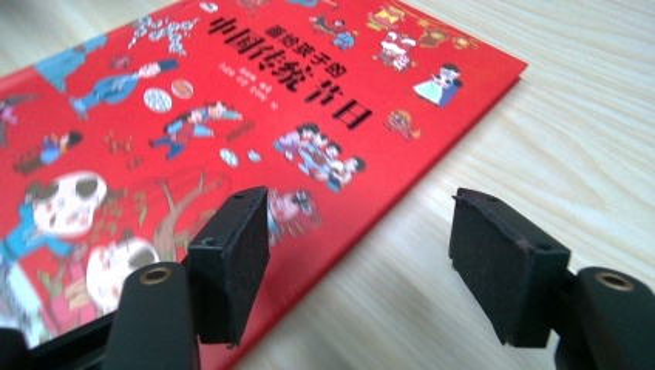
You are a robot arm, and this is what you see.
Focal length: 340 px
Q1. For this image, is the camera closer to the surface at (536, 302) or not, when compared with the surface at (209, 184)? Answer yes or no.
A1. yes

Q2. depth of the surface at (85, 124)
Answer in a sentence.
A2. Measured from the camera, the surface at (85, 124) is 14.5 cm away.

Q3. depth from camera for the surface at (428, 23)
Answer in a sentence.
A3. The distance between the lens and the surface at (428, 23) is 18.7 cm.

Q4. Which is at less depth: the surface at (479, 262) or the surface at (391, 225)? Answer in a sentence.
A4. Of the surface at (391, 225) and the surface at (479, 262), the one nearer the lens is the surface at (479, 262).

